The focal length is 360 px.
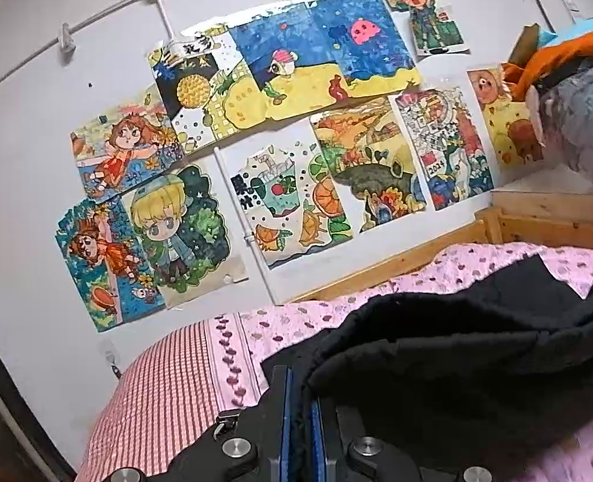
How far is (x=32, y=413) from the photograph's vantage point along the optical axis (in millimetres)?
959

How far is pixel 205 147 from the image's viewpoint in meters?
0.95

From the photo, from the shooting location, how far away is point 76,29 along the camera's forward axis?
33.57 inches

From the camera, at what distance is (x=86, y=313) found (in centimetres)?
95.5

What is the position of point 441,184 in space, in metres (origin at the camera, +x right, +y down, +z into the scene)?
(0.451, -0.184, 1.061)

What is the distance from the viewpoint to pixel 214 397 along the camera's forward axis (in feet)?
1.62

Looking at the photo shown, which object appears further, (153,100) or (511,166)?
(511,166)

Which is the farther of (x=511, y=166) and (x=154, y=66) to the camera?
(x=511, y=166)

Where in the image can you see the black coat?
(478, 363)

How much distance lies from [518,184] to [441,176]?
0.27 metres

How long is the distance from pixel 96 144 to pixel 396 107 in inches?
35.16

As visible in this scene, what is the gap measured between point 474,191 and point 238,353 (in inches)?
35.88

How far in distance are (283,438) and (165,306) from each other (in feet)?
3.27

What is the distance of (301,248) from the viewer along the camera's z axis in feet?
3.35

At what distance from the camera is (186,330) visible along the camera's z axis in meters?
0.69

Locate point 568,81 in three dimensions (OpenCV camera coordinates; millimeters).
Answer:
(543, -345, 519)

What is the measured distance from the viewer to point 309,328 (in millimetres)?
699

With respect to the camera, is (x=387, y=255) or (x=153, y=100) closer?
(x=153, y=100)
